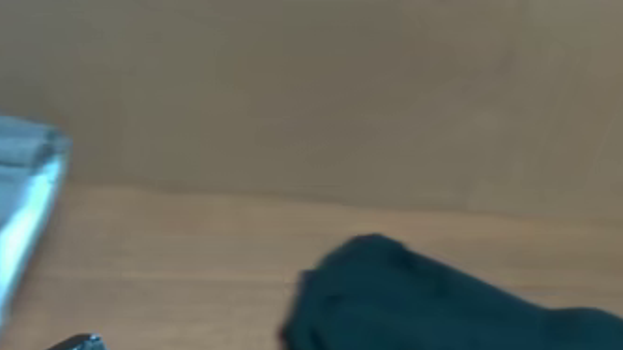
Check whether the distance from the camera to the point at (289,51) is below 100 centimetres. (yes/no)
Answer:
Yes.
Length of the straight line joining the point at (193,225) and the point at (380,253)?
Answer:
17.5 centimetres.
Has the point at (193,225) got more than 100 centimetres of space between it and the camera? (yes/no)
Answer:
No.
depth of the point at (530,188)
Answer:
73.3 centimetres.
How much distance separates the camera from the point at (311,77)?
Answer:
61.3 centimetres.
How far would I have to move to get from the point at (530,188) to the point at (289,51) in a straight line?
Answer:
35.2 centimetres.
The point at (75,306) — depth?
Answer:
45.5 centimetres.
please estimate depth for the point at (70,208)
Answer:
57.5 centimetres.
